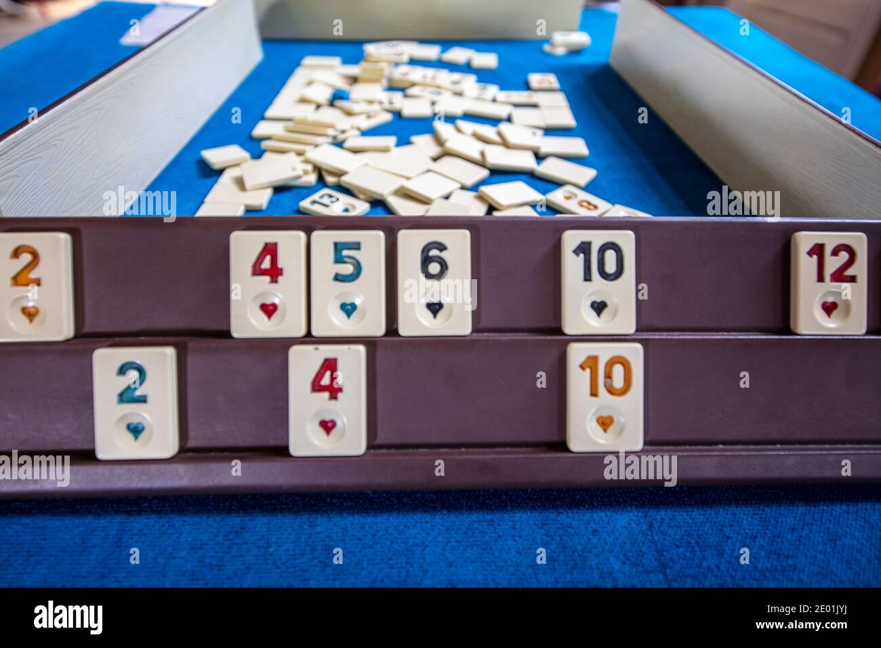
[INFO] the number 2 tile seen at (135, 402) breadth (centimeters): 2.8
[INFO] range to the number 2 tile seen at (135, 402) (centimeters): 30.0
